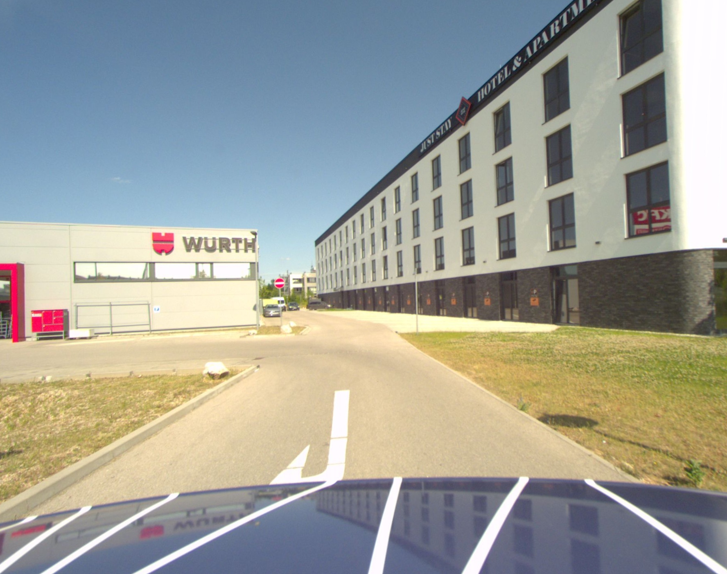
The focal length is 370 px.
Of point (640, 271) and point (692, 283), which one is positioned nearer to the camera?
point (692, 283)

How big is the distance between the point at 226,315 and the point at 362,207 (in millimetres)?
27554

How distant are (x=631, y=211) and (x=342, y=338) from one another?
42.9 feet

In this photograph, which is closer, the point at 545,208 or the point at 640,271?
the point at 640,271

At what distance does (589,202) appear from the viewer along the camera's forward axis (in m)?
15.2

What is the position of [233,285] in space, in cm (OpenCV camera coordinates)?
(-843, -6, 2575)

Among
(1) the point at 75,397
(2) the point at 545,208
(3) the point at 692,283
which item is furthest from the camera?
(2) the point at 545,208

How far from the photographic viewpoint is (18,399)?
369 inches

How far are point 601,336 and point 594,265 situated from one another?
3.79 m

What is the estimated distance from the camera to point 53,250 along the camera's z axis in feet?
76.2

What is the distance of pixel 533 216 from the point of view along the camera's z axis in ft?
60.6

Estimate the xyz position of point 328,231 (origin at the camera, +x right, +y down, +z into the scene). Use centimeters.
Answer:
(-606, -1032, 7047)

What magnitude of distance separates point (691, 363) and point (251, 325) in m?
23.7

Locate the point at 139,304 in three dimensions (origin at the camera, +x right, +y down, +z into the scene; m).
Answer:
(-13.54, 1.08, 24.29)

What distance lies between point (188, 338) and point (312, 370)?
13327mm

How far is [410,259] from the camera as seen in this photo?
111ft

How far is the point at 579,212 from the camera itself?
15.7 meters

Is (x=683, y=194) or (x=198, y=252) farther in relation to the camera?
(x=198, y=252)

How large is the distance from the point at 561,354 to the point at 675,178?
27.1 feet

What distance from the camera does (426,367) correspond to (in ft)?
30.4

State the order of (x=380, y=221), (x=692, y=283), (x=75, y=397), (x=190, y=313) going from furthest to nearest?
(x=380, y=221) → (x=190, y=313) → (x=692, y=283) → (x=75, y=397)

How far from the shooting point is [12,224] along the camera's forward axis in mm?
22787

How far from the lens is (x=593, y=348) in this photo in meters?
9.87
